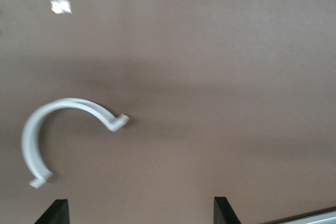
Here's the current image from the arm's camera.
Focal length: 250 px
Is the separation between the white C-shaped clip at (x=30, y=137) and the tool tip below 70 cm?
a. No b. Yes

b. Yes

